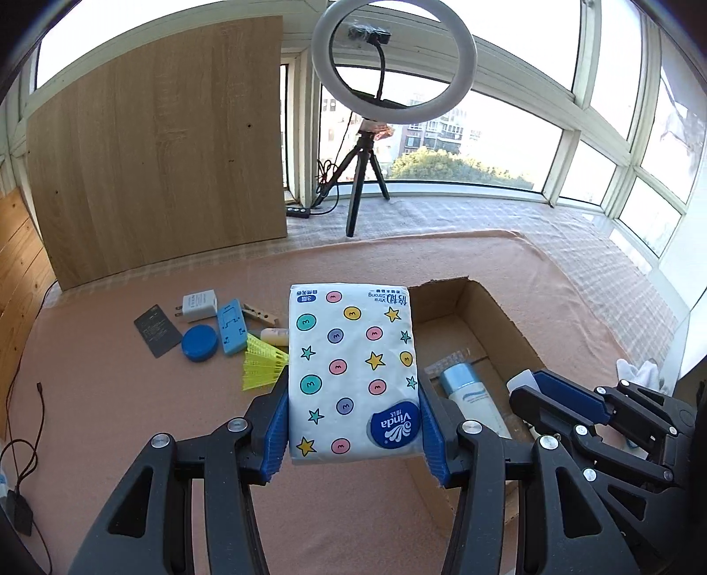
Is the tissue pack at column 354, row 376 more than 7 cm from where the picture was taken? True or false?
True.
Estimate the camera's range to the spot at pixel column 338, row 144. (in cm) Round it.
50 cm.
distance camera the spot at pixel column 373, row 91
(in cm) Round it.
38 cm.
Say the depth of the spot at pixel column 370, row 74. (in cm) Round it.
40 cm.
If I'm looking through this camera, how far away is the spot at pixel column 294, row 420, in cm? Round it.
9 cm.
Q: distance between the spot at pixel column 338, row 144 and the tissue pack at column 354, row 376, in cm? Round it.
53 cm.
